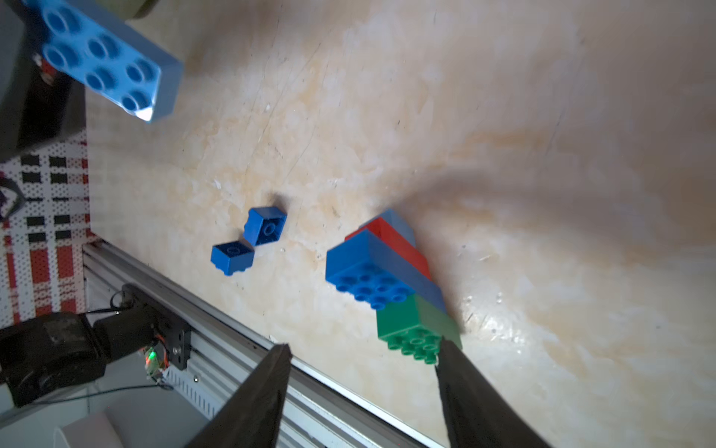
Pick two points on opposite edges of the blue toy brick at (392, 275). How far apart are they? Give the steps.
Physical size ~ 3.4 cm
Endpoints: (370, 303), (405, 260)
Apparent size = sqrt((405 - 370)**2 + (303 - 260)**2) = 55 px
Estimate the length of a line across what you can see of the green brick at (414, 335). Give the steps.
Physical size ~ 3.5 cm
Endpoints: (402, 353), (435, 307)
Apparent size = sqrt((435 - 402)**2 + (353 - 307)**2) = 57 px
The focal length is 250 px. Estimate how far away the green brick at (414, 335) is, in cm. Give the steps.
Distance = focal length * physical size / apparent size = 250 * 3.5 / 57 = 15.4 cm
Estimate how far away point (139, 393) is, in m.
0.48
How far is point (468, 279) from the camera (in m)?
0.19
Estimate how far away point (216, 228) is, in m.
0.33
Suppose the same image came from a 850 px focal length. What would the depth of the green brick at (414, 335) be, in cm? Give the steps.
Distance = focal length * physical size / apparent size = 850 * 3.5 / 57 = 52.2 cm
